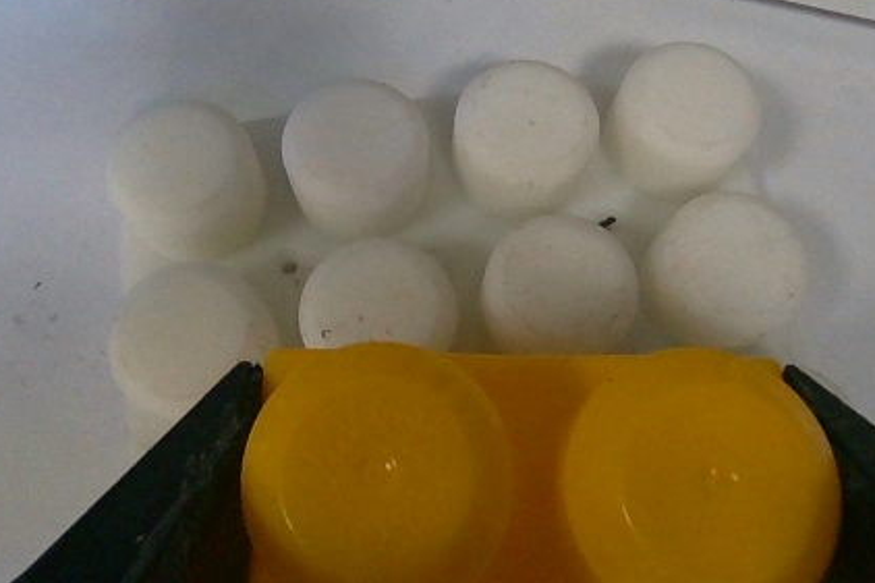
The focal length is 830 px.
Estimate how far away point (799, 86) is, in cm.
18.9
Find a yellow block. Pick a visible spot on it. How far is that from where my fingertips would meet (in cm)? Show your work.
Where the fingertips would meet: at (517, 397), depth: about 10.2 cm
Yellow block: at (654, 492), depth: about 7.5 cm
Forward = object depth - fingertip depth = 7.5 - 10.2 = -2.7 cm
Right of the fingertips: about 1.0 cm
Down from the fingertips: about 0.4 cm
Total distance = sqrt(forward^2 + right^2 + down^2) = sqrt((-2.7)^2 + 1.0^2 + 0.4^2) = 2.9 cm
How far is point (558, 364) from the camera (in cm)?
9.2
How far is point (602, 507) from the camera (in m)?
0.076
